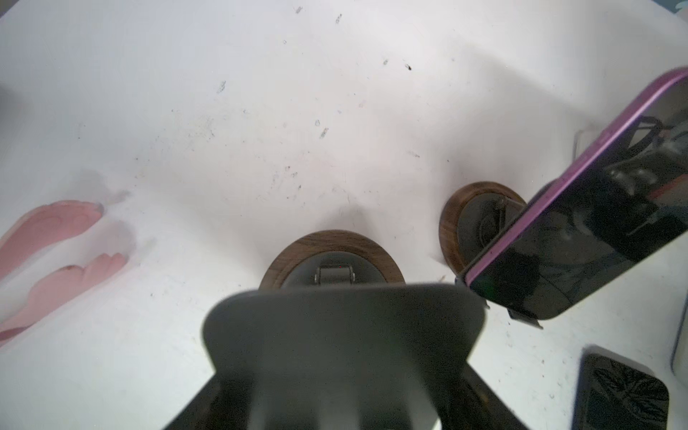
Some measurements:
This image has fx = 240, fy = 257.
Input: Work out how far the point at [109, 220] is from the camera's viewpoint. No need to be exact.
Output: 187 millimeters
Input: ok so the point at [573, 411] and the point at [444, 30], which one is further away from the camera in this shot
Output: the point at [444, 30]
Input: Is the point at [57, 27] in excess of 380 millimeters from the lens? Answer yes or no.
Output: no
